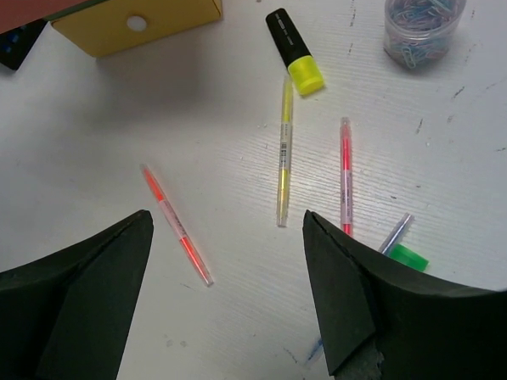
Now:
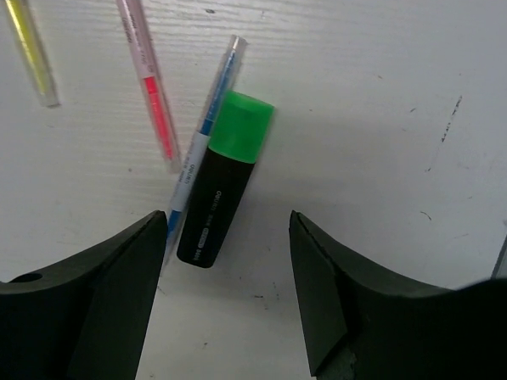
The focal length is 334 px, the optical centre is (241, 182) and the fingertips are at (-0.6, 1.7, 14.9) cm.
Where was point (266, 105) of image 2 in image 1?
[423, 258]
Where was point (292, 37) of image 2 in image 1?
[445, 223]
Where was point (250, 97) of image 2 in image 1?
[412, 251]
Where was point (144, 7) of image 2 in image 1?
[353, 187]
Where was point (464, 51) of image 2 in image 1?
out of view
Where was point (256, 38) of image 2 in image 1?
[420, 218]
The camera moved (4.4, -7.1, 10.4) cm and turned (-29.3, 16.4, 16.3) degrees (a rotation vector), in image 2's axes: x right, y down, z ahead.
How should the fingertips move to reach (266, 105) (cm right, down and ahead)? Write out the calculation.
Match in image 1: (423, 258)
Lens distortion: small
With the camera's turn undone = (423, 258) rotated by (29.3, -16.4, -16.3) degrees = (307, 46)
Shift in y = 46 - 105 = -59 px
Pixels from centre = 46 - 182 = -136 px
Depth = (focal length * move down - pixels from centre * move ahead) / shift = (334 * (-7.1) - (-136) * 10.4) / (-59) = (-2371.4 - (-1414.4)) / (-59) = -957 / (-59) = 16.2 cm
Right of the camera = (x - centre x) * depth / focal length = (266 - 241) * 16.2 / 334 = 1.2 cm
Down from the camera = (y - centre y) * depth / focal length = (105 - 182) * 16.2 / 334 = -3.7 cm
Offset = (right, down, depth) - fingertips = (1.2, -3.7, 16.2) - (-0.6, 1.7, 14.9) = (1.8, -5.4, 1.3) cm
Would closing now pinch that exact spot? no
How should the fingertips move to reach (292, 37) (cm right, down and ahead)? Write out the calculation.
Match in image 1: (445, 223)
Lens distortion: small, but the parallax is too slight for a reliable depth
Estimated depth ~ 17.2 cm
Right of the camera = (x - centre x) * depth / focal length = (292 - 241) * 17.2 / 334 = 2.6 cm
Down from the camera = (y - centre y) * depth / focal length = (37 - 182) * 17.2 / 334 = -7.5 cm
Offset = (right, down, depth) - fingertips = (2.6, -7.5, 17.2) - (-0.6, 1.7, 14.9) = (3.2, -9.2, 2.3) cm
Would closing now pinch that exact spot? no
